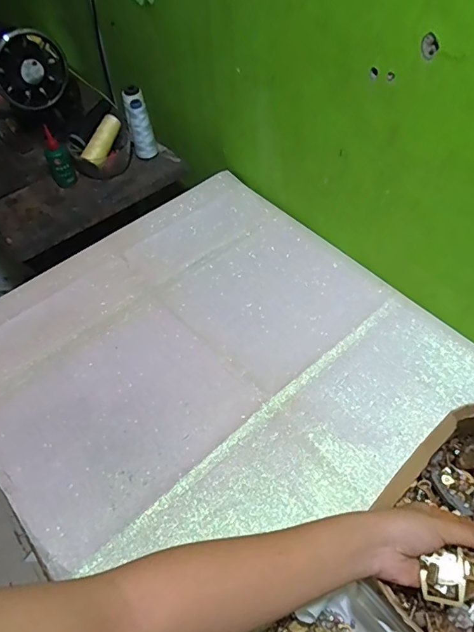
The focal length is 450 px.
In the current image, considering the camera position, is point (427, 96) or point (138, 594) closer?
point (138, 594)

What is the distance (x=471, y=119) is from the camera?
486 mm

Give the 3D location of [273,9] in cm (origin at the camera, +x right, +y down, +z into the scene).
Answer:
(5.0, -41.6, 61.9)

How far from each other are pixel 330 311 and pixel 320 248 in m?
0.136

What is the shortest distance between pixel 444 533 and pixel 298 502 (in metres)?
0.185

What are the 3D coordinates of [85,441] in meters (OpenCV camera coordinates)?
(-0.200, 0.167, 0.598)

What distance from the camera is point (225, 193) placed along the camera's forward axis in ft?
2.811

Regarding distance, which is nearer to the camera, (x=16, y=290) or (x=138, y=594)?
(x=138, y=594)

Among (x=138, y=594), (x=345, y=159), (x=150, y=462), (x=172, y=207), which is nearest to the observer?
(x=138, y=594)

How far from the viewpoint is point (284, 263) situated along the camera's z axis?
0.759m

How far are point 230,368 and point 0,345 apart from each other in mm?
357

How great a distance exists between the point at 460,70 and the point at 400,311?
0.331 meters

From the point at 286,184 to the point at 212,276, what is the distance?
0.224m

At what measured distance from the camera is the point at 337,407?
60.3 centimetres

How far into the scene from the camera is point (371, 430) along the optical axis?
1.913 feet

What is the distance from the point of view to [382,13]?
0.501m

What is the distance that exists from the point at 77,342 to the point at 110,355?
0.196ft

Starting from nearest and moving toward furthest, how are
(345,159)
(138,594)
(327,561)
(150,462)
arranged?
1. (138,594)
2. (327,561)
3. (150,462)
4. (345,159)

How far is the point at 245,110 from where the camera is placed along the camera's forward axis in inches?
31.00

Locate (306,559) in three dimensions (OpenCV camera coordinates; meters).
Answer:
(0.054, 0.190, 0.352)

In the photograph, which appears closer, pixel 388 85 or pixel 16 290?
pixel 388 85

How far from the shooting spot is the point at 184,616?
0.308 m

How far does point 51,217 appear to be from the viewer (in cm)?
87.4
